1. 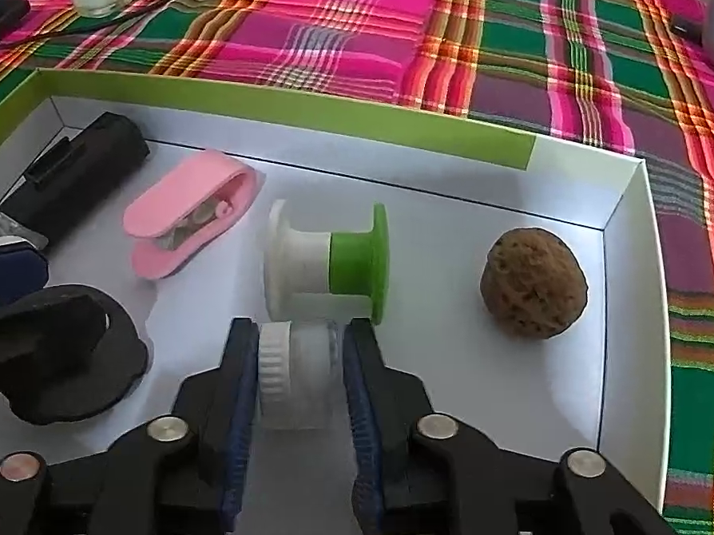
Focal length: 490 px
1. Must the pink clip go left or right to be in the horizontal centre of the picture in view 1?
right
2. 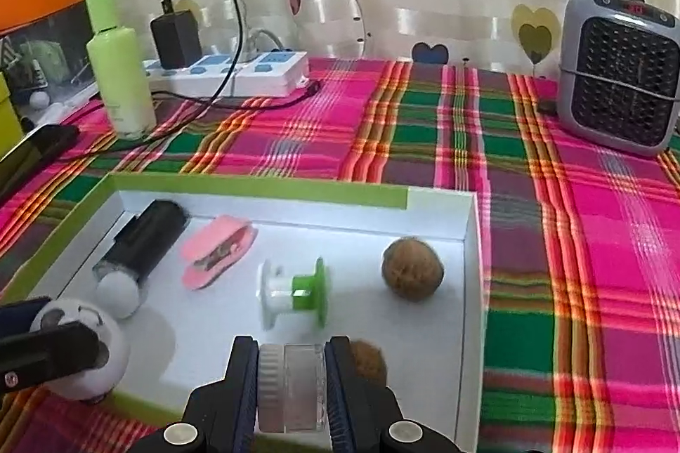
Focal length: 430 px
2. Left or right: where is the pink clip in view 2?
left
